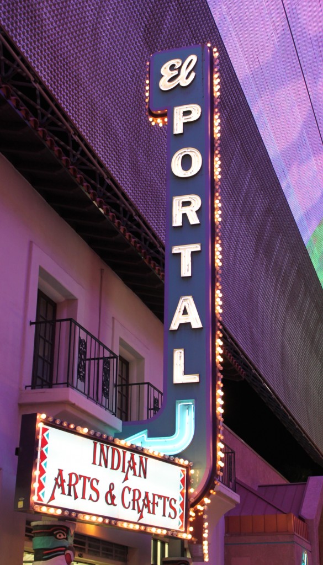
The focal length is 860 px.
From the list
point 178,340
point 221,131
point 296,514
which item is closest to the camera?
point 178,340

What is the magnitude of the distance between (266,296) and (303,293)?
3.22m

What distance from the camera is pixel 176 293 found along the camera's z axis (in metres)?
12.8

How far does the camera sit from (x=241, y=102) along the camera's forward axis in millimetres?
18375

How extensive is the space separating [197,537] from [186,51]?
7854mm

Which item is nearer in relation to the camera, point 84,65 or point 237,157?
point 84,65

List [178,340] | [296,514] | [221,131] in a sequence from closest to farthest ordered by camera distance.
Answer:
[178,340]
[221,131]
[296,514]

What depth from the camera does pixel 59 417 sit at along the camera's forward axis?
11.3 m

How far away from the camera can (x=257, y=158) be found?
65.7 ft

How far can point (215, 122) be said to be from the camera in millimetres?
13898

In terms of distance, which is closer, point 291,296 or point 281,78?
point 281,78

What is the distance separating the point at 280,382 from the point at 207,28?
41.8 feet

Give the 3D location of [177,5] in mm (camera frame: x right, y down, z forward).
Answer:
(278, -4800, 14875)

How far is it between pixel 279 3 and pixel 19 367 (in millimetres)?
10780

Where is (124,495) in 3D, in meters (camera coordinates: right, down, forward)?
(-0.46, 2.67, 10.73)

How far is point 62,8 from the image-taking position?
12203mm

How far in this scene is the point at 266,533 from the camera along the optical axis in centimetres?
1878

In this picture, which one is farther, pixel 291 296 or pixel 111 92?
pixel 291 296

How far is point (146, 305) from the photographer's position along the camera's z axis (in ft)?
56.5

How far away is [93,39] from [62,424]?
622cm

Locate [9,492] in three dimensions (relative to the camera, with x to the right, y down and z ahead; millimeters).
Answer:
(-1909, 2639, 10750)

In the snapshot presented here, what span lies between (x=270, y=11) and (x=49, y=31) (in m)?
7.64

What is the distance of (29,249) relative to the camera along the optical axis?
12.3 meters
